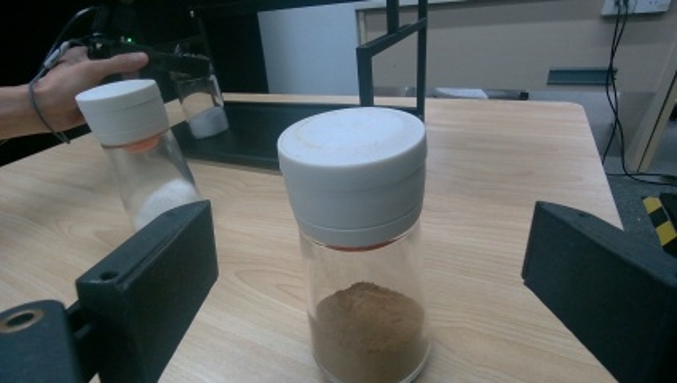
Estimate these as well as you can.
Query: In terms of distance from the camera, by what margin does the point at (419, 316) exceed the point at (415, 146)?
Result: roughly 5.0 centimetres
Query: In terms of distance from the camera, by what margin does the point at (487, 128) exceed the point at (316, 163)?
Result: roughly 39.3 centimetres
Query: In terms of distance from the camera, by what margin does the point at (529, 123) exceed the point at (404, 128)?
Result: roughly 37.4 centimetres
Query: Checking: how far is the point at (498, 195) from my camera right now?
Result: roughly 36.5 centimetres
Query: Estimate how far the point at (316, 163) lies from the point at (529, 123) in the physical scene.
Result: roughly 49.8 centimetres
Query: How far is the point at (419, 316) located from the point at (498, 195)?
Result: roughly 23.0 centimetres
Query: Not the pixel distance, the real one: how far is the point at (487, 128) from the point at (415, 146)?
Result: roughly 44.4 centimetres
